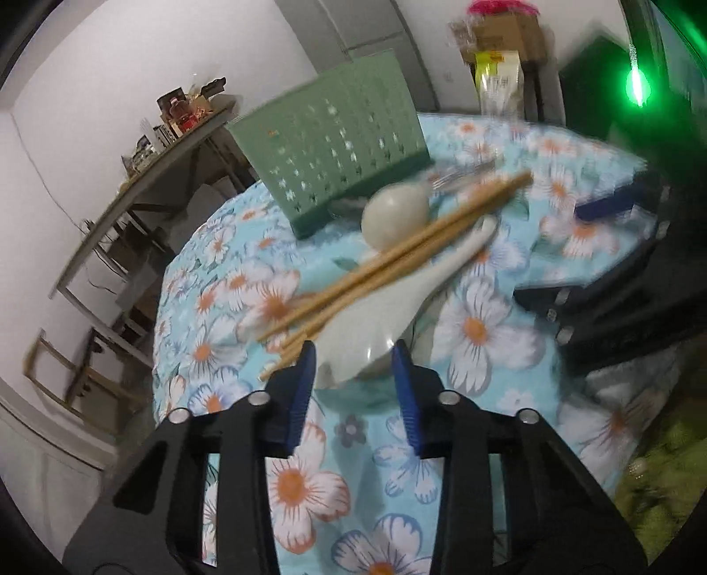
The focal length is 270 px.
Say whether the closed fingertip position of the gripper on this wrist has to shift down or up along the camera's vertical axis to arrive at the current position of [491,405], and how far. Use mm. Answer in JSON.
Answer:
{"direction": "down", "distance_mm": 22}

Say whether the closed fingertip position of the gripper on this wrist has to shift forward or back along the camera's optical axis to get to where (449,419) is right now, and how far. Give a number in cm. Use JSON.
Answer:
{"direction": "back", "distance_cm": 6.2}

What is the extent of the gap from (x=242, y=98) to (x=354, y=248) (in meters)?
2.246

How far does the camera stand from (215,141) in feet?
5.184

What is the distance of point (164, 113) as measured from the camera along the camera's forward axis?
1222 mm

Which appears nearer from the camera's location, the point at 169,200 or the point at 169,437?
the point at 169,437

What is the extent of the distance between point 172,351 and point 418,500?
0.269 meters

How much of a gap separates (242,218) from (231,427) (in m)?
0.347

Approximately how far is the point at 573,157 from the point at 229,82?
92.15 inches

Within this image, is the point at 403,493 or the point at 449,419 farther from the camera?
the point at 403,493

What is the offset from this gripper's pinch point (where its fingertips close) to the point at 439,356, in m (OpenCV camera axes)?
(0.044, 0.004, 0.003)

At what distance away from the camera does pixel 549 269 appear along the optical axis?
137 mm

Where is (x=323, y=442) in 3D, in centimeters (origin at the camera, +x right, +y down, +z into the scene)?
(-1.6, 8.4, 12.3)

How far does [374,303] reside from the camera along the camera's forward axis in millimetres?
160

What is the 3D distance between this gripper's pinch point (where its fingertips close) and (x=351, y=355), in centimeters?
1.0

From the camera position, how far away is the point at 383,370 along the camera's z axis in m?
0.137

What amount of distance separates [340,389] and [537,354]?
10.6 centimetres

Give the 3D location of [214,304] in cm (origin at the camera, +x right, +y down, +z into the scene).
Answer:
(-13.2, 2.1, 23.0)

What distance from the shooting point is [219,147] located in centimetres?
160.6

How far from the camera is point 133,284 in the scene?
1001 mm

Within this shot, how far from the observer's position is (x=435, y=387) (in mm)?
83

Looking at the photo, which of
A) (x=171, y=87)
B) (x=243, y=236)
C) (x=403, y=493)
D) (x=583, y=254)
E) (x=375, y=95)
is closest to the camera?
(x=403, y=493)

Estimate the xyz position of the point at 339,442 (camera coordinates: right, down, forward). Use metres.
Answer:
(-0.008, 0.081, 0.121)

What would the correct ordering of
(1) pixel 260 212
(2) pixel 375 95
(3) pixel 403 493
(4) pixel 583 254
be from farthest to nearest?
(1) pixel 260 212
(2) pixel 375 95
(4) pixel 583 254
(3) pixel 403 493

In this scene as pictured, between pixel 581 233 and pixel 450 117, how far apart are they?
11.47 inches

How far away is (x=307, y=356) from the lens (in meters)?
0.106

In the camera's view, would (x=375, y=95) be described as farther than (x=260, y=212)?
No
